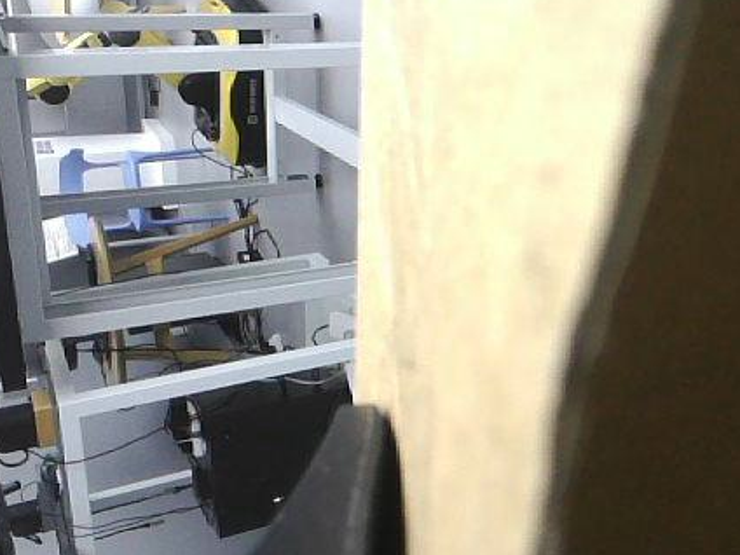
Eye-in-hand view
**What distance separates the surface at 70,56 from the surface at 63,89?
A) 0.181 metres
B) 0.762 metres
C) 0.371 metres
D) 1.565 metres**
D) 1.565 metres

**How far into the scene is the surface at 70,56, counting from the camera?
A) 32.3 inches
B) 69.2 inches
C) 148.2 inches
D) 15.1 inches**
B) 69.2 inches

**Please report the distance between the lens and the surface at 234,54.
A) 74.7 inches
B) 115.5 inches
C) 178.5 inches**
A) 74.7 inches

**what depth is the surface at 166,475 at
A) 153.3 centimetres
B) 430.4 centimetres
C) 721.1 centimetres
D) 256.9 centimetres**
D) 256.9 centimetres

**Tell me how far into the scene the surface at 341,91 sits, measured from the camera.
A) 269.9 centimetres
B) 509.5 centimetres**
A) 269.9 centimetres

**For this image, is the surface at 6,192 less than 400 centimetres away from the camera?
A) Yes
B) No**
A) Yes

